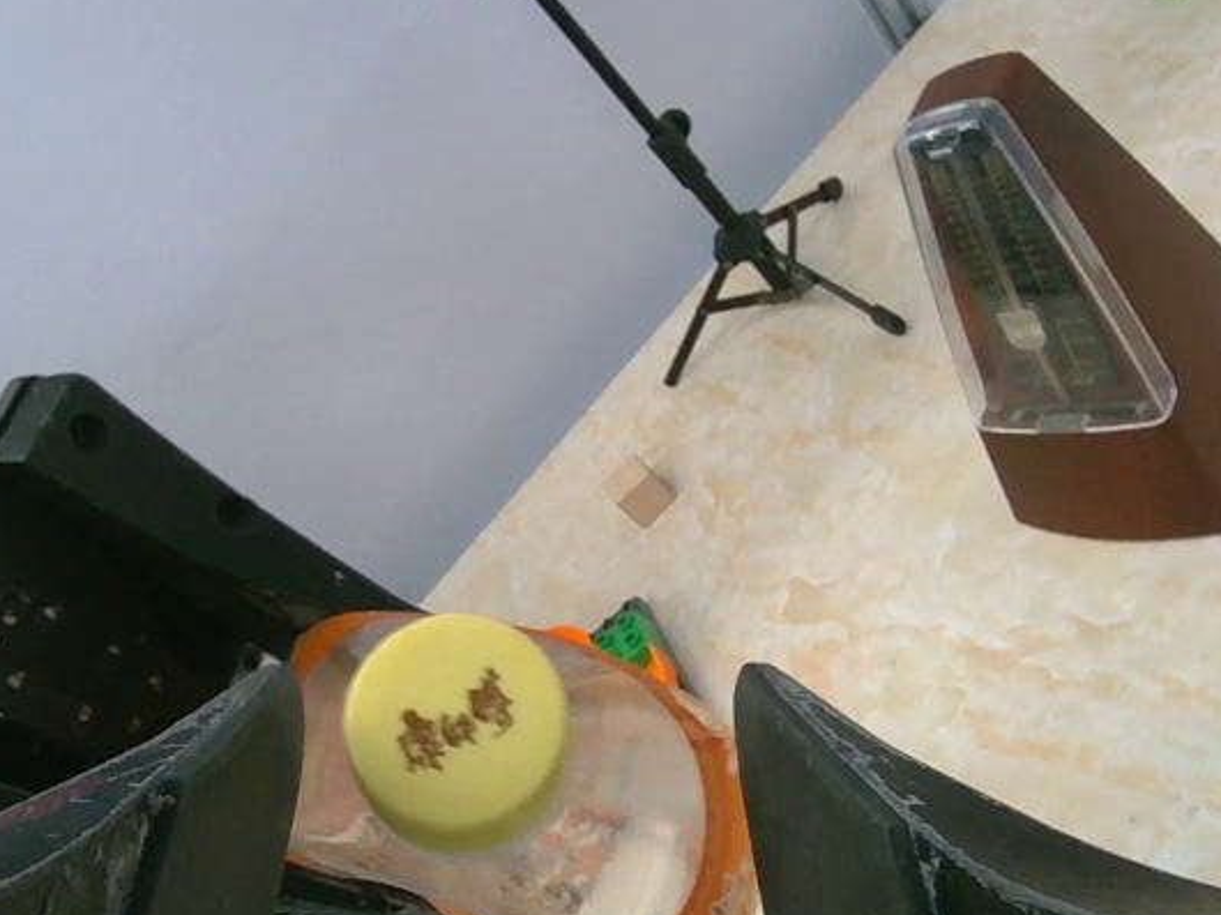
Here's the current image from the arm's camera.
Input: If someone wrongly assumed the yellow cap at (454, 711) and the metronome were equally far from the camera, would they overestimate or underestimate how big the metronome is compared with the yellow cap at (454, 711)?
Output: underestimate
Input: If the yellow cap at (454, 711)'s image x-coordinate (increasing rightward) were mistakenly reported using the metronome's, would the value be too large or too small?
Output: too large
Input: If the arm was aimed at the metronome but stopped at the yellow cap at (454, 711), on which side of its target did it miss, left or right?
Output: left
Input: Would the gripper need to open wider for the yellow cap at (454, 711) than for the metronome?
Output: no
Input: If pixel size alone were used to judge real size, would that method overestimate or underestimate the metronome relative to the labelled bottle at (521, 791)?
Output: underestimate
